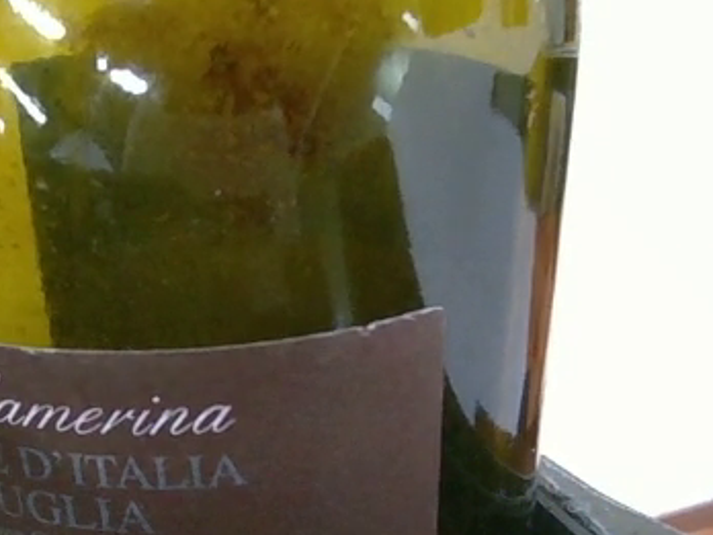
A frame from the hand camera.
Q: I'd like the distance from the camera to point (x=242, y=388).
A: 6.3 cm.
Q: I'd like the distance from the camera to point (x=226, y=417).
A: 6.3 cm.
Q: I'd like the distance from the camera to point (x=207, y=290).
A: 6.1 cm.
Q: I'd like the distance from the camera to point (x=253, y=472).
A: 6.5 cm.
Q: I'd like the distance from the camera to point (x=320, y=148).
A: 6.2 cm.
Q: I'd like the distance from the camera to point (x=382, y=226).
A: 6.6 cm.
